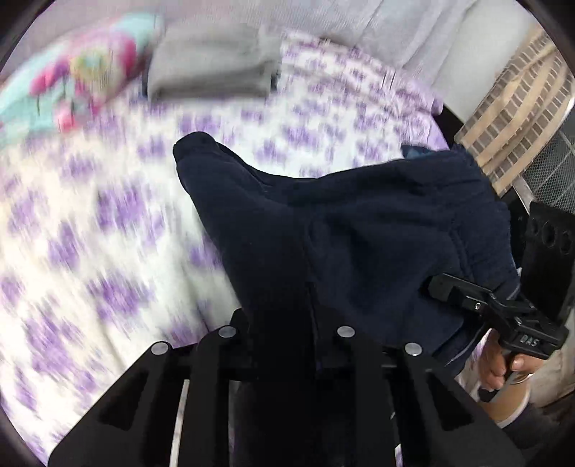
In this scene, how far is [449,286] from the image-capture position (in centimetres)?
11.0

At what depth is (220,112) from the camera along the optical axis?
311 millimetres

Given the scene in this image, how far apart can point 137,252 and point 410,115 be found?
857 millimetres

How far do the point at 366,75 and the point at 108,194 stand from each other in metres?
0.746

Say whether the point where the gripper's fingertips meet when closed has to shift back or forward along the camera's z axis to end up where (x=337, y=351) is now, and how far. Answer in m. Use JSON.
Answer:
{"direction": "back", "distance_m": 0.060}

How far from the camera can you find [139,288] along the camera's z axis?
0.520ft

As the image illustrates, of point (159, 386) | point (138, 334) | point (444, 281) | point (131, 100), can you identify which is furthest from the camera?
point (131, 100)

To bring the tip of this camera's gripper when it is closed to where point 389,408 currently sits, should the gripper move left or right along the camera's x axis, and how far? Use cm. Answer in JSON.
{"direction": "right", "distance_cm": 2.8}

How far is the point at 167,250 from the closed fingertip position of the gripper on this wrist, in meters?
0.123

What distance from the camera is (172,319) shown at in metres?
0.157

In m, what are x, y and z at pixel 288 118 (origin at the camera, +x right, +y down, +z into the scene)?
(0.006, -0.215, 0.363)

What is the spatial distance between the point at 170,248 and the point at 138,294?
0.173 feet

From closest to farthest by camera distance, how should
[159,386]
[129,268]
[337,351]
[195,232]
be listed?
[159,386] < [337,351] < [129,268] < [195,232]

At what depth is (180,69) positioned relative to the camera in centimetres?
25.5

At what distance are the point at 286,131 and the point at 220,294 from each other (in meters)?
0.278

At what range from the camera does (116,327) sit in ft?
0.436

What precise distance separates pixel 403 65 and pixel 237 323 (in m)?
0.987

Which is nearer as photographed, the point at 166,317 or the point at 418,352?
the point at 418,352

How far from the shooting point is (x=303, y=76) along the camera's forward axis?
46.1cm

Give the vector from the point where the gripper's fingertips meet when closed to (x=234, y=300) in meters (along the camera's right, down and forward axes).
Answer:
(-0.045, 0.021, 0.054)

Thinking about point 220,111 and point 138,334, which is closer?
point 138,334

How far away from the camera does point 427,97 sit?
22.29 inches

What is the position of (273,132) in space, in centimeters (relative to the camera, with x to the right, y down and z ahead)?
(-1.9, -16.6, 32.5)

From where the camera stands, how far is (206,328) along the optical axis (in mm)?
164

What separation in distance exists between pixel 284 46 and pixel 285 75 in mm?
123

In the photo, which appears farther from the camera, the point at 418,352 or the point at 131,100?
the point at 131,100

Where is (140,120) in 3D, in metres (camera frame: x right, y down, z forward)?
(-0.221, -0.177, 0.250)
